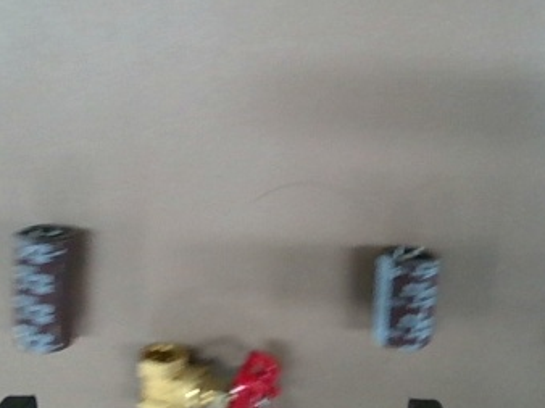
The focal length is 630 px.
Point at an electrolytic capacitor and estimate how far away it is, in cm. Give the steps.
Location: (50, 250)
Edge pixels: (49, 224), (49, 352)
Apparent size = 352 - 224 = 128 px
Physical size ≈ 6.6 cm
Depth = focal length × physical size / apparent size = 630 × 6.6 / 128 = 32.5 cm
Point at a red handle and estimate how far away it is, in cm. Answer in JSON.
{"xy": [253, 387], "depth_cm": 30.7}
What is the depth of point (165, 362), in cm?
34.3
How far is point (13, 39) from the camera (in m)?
0.316
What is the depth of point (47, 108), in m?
0.322
